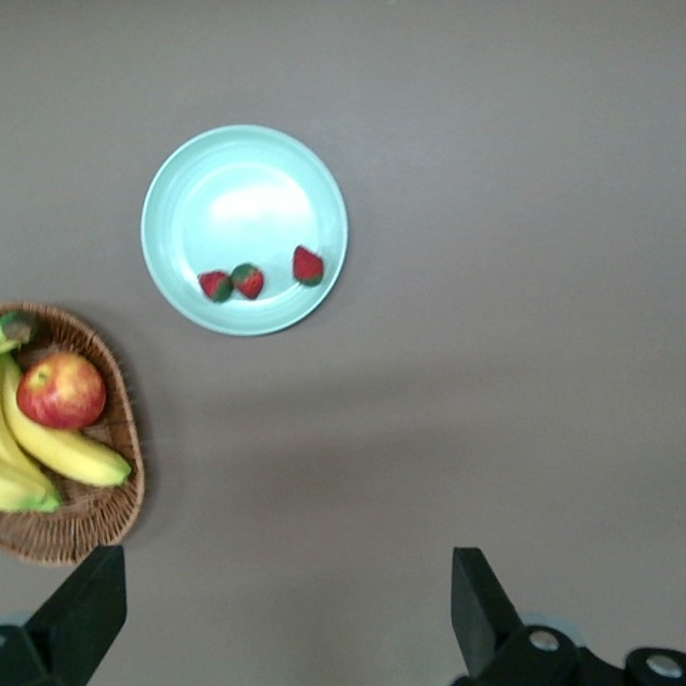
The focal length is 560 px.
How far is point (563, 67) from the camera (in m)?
0.521
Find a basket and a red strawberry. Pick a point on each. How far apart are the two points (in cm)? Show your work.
Basket: at (95, 515), depth ≈ 59.1 cm
Red strawberry: at (307, 263), depth ≈ 52.6 cm
Offset in the image plane ≈ 34.7 cm
Depth offset = 59.1 − 52.6 = 6.5 cm
Straight-line distance = √(offset in the image plane² + depth offset²) = √(34.7² + 6.5²) = 35.3 cm
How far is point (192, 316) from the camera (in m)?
0.548
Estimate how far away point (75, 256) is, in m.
0.559
